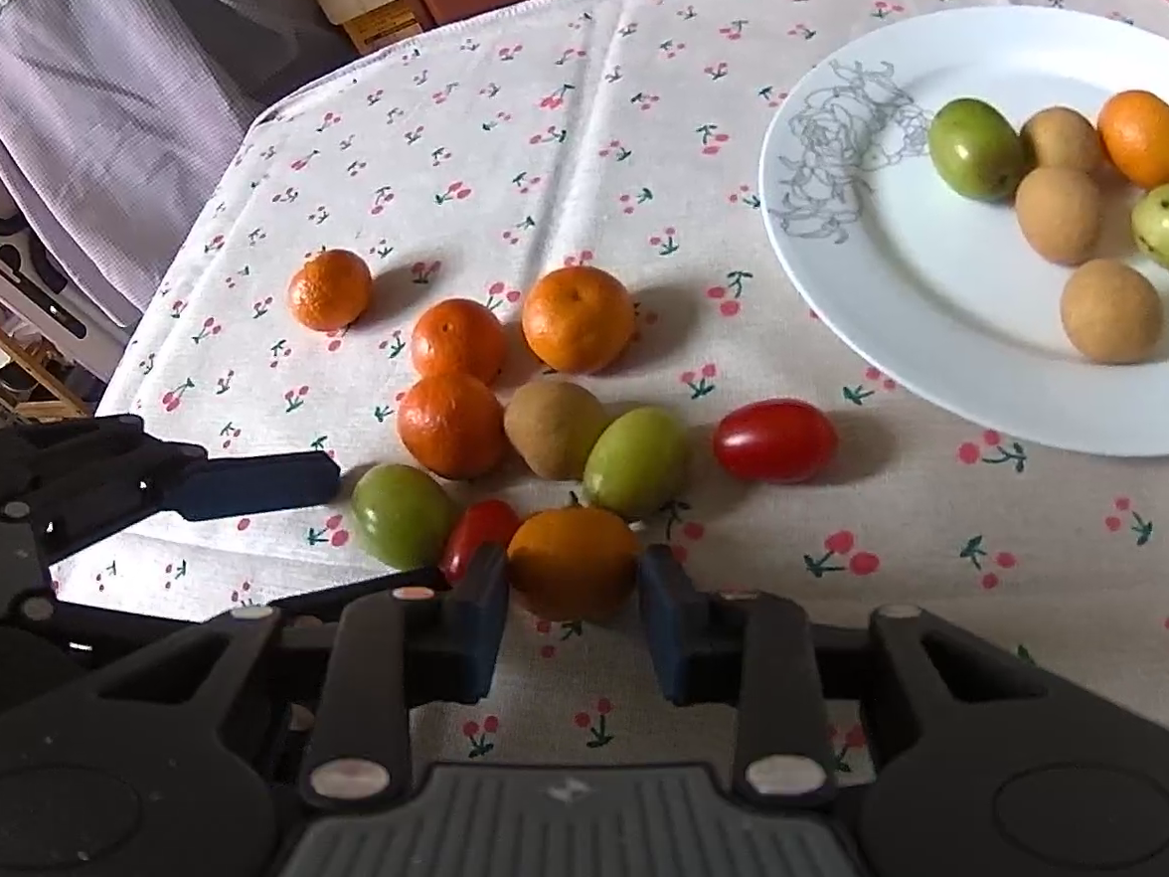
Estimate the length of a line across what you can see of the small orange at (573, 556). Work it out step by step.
Physical size ≈ 2.3 cm
Edge pixels: (573, 506), (573, 621)
Apparent size = 621 - 506 = 115 px
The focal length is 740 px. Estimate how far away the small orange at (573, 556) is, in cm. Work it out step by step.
Distance from the camera = focal length · physical size / apparent size = 740 · 2.3 / 115 = 14.8 cm
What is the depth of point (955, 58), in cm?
23.5
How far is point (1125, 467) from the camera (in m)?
0.144
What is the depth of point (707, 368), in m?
0.210
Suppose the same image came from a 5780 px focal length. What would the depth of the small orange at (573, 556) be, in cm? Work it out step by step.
Distance from the camera = focal length · physical size / apparent size = 5780 · 2.3 / 115 = 115.6 cm
